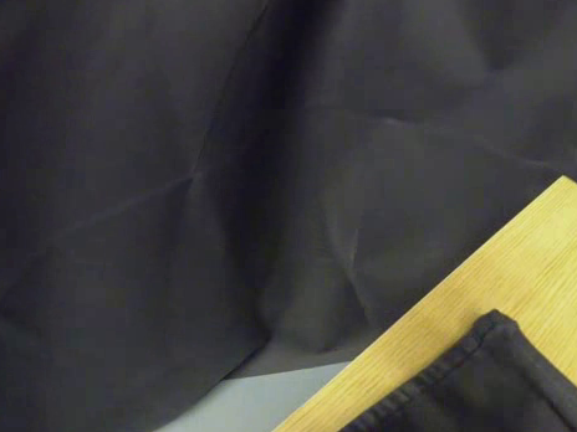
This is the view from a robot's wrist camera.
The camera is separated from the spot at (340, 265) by 28 in.
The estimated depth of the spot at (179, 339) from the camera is 29 in.
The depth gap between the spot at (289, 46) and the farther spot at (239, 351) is 15 in.
